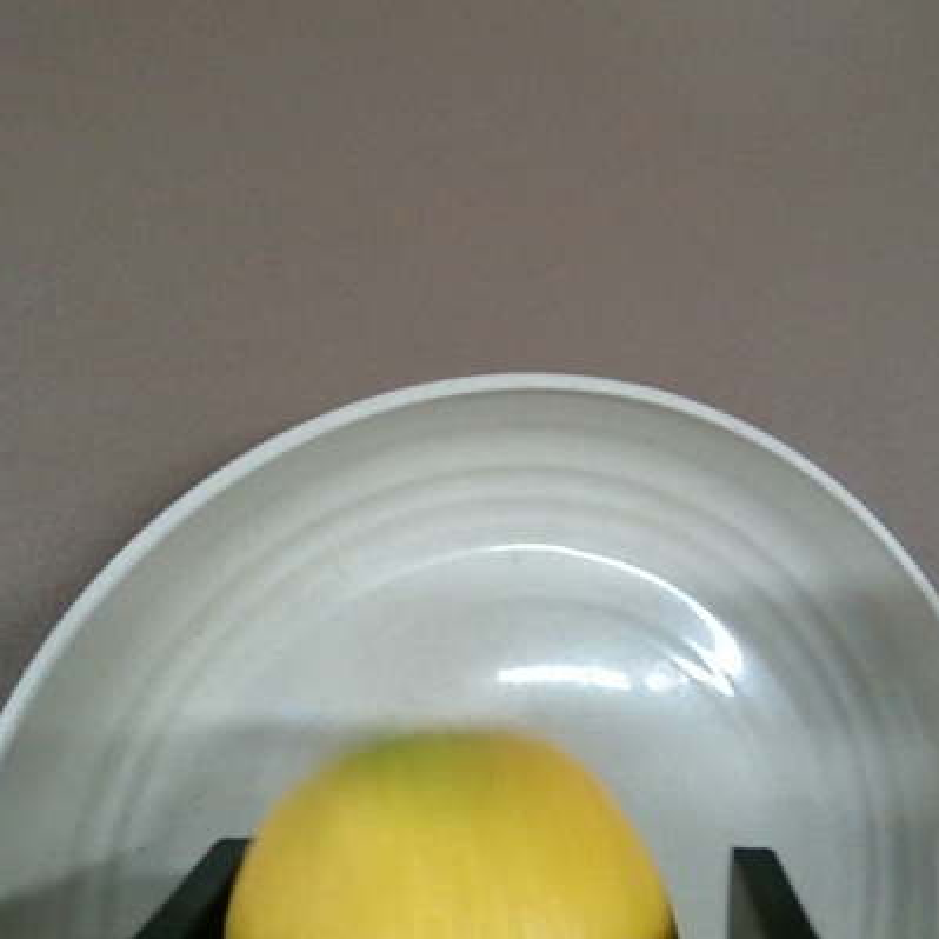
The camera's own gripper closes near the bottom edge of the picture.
Prompt: Please report the distance between the fingertips and the yellow lemon near (453,926). [mm] Answer in JSON.
Response: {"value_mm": 47}

Prompt: Horizontal and vertical move so the jaws point at the beige-pink plate near (500,523) (mm)? Answer in JSON. Count right and down as positive.
Response: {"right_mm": 0, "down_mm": -67}

Prompt: Compute the distance along the gripper's forward axis from the finger tips to the beige-pink plate near (500,523). [mm] Answer in JSON.
Response: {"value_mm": 17}

